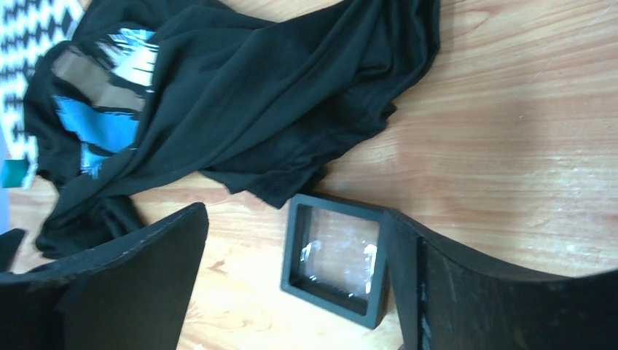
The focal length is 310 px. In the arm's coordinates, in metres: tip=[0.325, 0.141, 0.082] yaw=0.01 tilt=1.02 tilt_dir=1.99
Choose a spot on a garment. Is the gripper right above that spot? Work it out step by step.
Garment: pixel (185, 87)
Spot straight below the gripper: (338, 204)
Error right in the image: about -0.102 m
Error up in the image: about 0.080 m
Image right, in the arm's axes = (cos(yaw), sin(yaw)) = (cos(0.01), sin(0.01)) = (1.000, 0.010)
Image up, in the arm's axes = (-sin(yaw), cos(yaw)) = (-0.010, 1.000)
Move = error right * image right + error up * image up = -0.102 * (1.000, 0.010) + 0.080 * (-0.010, 1.000) = (-0.103, 0.079) m
New position = tip + move = (0.325, 0.141) + (-0.103, 0.079) = (0.222, 0.220) m
Length of the move = sqrt((-0.103)^2 + 0.079^2) = 0.130 m
Lined up (within 0.02 m)? 0.130 >= 0.02, so no
